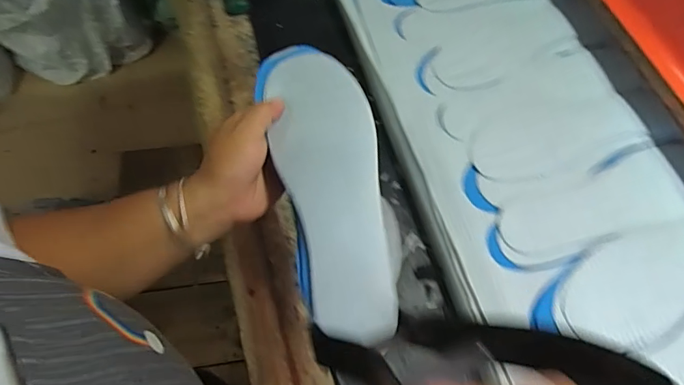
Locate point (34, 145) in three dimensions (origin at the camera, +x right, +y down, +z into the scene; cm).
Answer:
(-103.3, -15.9, 159.0)

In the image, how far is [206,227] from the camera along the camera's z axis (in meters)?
0.397

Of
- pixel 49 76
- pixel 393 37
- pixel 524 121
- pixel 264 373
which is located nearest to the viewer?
pixel 264 373

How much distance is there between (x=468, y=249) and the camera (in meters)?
0.524

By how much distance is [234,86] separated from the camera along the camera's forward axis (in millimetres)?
625

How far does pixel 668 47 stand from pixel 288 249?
0.484 meters

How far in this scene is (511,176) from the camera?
1.780 feet

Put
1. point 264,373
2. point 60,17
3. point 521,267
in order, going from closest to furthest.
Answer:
point 264,373, point 521,267, point 60,17

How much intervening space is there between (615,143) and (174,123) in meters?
1.514

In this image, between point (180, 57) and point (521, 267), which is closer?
point (521, 267)

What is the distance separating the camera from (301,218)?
38.4 centimetres

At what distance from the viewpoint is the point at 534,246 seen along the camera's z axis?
20.03 inches

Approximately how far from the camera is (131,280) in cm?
39.1

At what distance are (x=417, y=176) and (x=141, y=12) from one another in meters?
1.477

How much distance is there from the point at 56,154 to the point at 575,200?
1636 mm

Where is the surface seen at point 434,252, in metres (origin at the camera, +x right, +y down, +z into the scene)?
(0.107, 0.070, 0.549)

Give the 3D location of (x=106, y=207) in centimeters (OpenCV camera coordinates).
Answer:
(-20.0, 1.3, 40.2)

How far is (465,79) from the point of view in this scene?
2.010 ft

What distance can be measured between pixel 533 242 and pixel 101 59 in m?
1.678

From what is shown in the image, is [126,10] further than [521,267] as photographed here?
Yes

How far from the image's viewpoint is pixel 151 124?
1.725m

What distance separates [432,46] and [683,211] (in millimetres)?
354

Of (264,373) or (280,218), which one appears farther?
(280,218)
